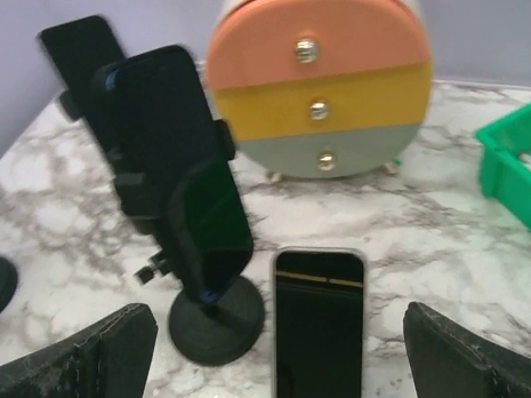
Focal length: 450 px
### In image pixel coordinates, with x growing rightward, does the dark phone at (80, 46) have a larger x value than the black phone at (319, 283)?
no

### To widen the gap between the dark phone at (80, 46) and the black phone at (319, 283), which way in the picture should the dark phone at (80, 46) be slid, right or left?
left

